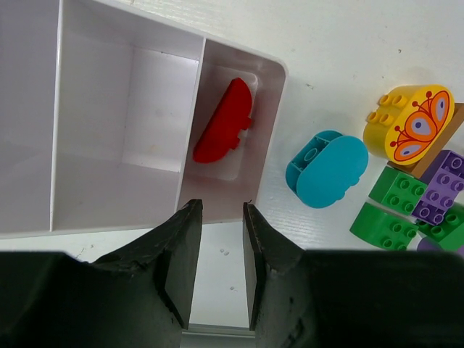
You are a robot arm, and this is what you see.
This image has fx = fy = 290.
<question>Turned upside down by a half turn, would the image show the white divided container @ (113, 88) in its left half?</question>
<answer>No</answer>
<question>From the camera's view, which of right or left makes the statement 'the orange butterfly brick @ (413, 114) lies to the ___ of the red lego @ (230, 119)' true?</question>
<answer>Right</answer>
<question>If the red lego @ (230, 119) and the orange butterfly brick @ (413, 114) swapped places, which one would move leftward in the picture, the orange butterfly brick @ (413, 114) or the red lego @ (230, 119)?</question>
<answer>The orange butterfly brick</answer>
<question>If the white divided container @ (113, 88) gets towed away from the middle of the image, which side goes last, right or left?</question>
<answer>Right</answer>
